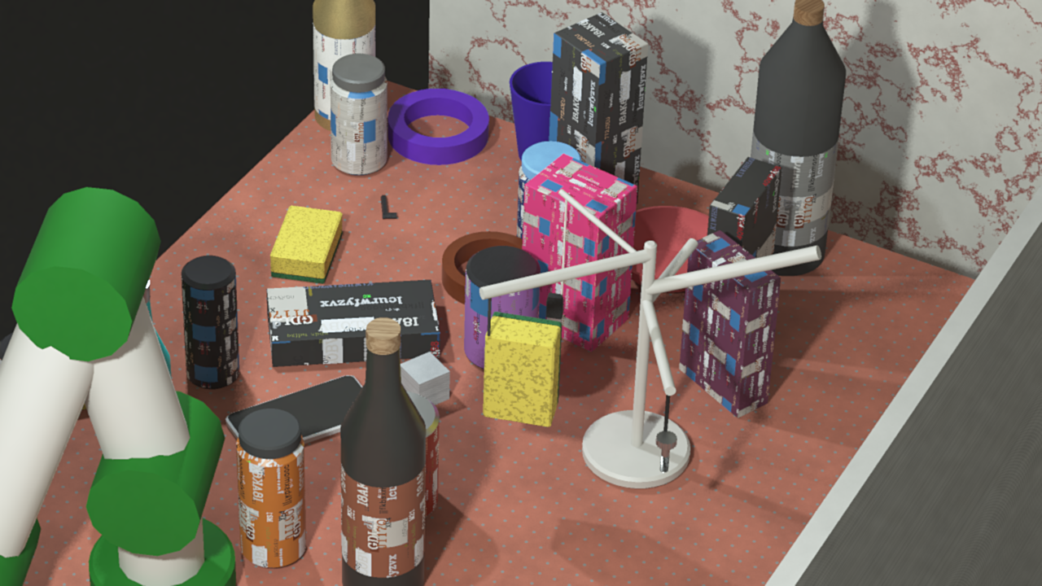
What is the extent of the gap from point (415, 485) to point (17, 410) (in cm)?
36.2

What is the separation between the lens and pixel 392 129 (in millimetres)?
3311

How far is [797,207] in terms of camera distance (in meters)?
3.110

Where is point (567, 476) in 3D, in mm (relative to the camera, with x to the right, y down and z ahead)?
(45, 177, 2914)

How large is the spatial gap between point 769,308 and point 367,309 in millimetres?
415

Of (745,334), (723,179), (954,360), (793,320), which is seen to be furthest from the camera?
(723,179)

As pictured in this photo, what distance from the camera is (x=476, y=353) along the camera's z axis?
302.3 centimetres

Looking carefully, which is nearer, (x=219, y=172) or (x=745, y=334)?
(x=745, y=334)

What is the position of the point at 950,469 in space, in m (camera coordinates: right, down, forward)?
(0.385, 0.158, 2.710)

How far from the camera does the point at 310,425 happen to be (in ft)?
9.675

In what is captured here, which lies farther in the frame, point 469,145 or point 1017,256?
point 469,145

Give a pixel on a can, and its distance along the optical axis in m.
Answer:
(210, 321), 2.940 m

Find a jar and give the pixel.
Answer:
[271,487]

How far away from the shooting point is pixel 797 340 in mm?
3085

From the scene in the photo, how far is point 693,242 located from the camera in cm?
287.6

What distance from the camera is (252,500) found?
108.23 inches

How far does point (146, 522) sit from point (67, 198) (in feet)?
0.983

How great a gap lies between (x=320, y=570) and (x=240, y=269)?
458mm

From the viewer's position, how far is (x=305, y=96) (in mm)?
4782
